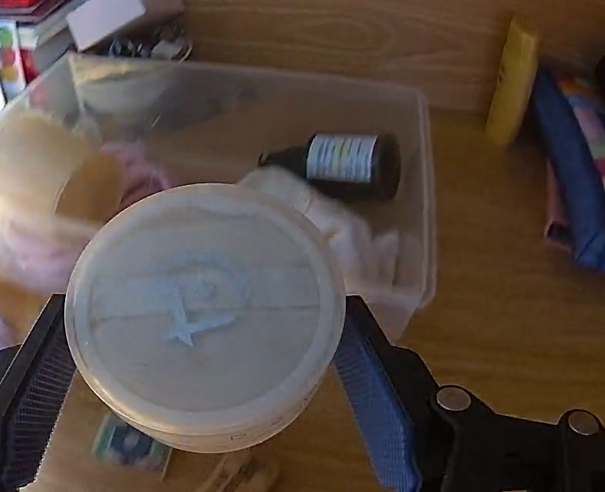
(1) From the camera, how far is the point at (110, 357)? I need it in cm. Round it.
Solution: 9cm
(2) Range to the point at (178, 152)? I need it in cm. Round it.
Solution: 34cm
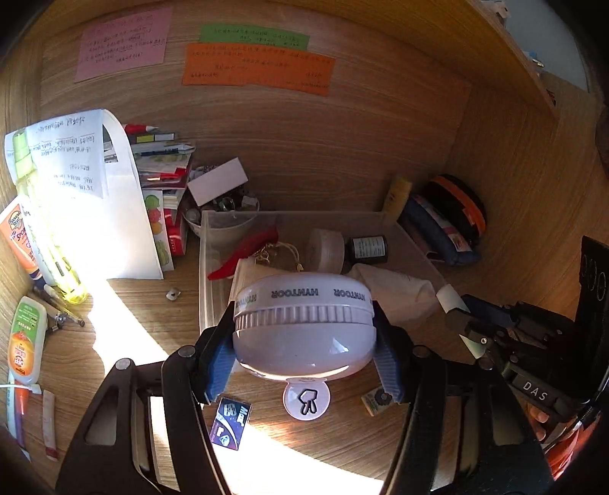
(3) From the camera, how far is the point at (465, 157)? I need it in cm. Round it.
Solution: 36cm
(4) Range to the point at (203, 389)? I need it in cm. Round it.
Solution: 6cm
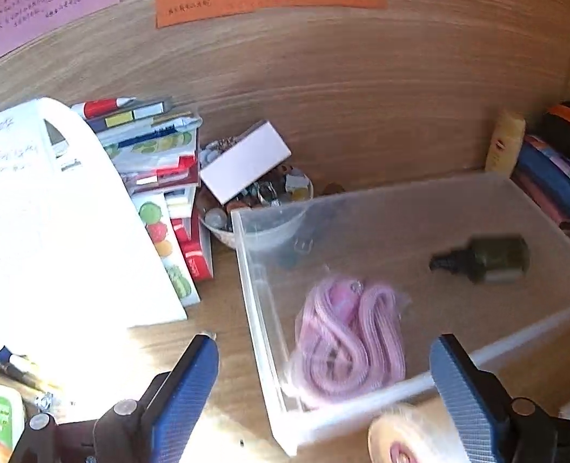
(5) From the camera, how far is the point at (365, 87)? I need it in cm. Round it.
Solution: 29cm
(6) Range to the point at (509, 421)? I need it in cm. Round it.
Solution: 5cm
